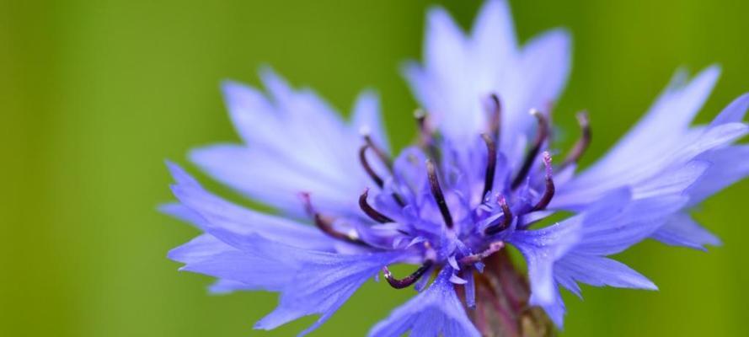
I'm wondering how far the blue petal near [650, 168] is from the dark stamen near [533, 149]. In cm, please.
0.7 cm
Of the two, the spot at pixel [110, 235] and the blue petal near [650, 168], which is closest to the camera?
the blue petal near [650, 168]
Measure how far the spot at pixel [349, 198] and the spot at pixel [38, 159] are from each other. In cm, please.
3.4 cm
Which of the two, the spot at pixel [659, 284] or the dark stamen near [533, 149], is further from the camera?
the spot at pixel [659, 284]
closest to cam between the spot at pixel [38, 159] and the spot at pixel [349, 198]?
the spot at pixel [349, 198]
